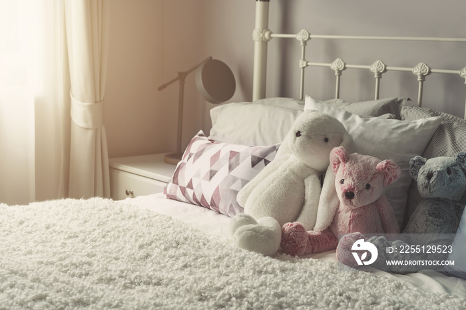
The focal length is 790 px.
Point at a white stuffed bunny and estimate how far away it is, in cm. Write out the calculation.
Location: (290, 184)
Endpoints: (247, 248), (334, 118)
Apparent size = √((334 − 247)² + (248 − 118)²) = 156 px
True size ≈ 38.2 cm
Distance from the camera = focal length × true size ÷ apparent size = 790 × 38.2 ÷ 156 = 193.4 cm
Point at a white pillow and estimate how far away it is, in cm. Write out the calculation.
Location: (385, 144)
Endpoints: (307, 96), (411, 177)
Apparent size = √((411 − 307)² + (177 − 96)²) = 132 px
True size ≈ 33.0 cm
Distance from the camera = focal length × true size ÷ apparent size = 790 × 33.0 ÷ 132 = 197.5 cm
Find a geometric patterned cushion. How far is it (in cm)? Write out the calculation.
Location: (217, 173)
Endpoints: (164, 193), (278, 146)
Apparent size = √((278 − 164)² + (193 − 146)²) = 123 px
True size ≈ 34.7 cm
Distance from the camera = focal length × true size ÷ apparent size = 790 × 34.7 ÷ 123 = 222.9 cm
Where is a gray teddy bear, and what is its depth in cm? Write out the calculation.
Location: (428, 214)
Endpoints: (399, 273), (461, 152)
Apparent size = √((461 − 399)² + (273 − 152)²) = 136 px
True size ≈ 31.1 cm
Distance from the camera = focal length × true size ÷ apparent size = 790 × 31.1 ÷ 136 = 180.7 cm
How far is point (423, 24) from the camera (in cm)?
228.1
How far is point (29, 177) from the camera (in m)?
2.742
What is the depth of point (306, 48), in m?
2.610
